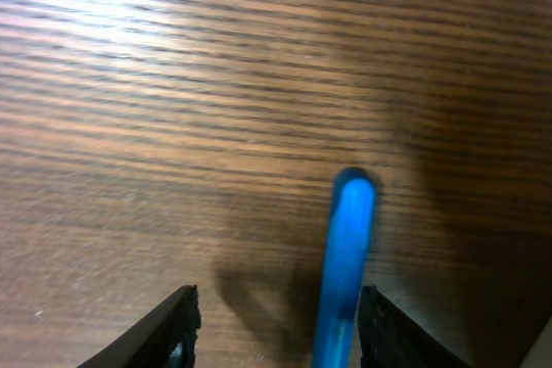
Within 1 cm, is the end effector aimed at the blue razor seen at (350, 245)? no
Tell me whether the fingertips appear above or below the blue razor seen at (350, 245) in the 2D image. The fingertips appear below the blue razor seen at (350, 245) in the 2D image.
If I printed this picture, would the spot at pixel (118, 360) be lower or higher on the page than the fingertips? The spot at pixel (118, 360) is lower in the picture.
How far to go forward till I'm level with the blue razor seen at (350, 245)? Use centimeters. The blue razor seen at (350, 245): 0.6 cm.
